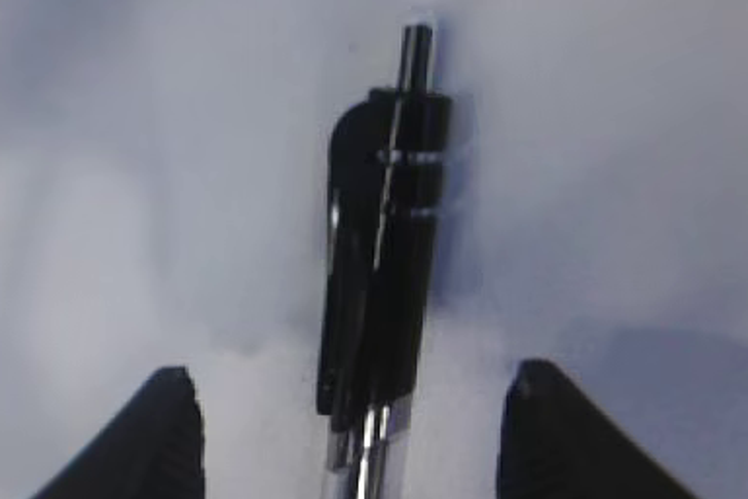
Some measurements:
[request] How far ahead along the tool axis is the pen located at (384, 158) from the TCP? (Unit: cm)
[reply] 2.0 cm.
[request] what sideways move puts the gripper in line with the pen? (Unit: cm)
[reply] 0.6 cm to the right.
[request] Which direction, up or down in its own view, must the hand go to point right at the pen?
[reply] Up.
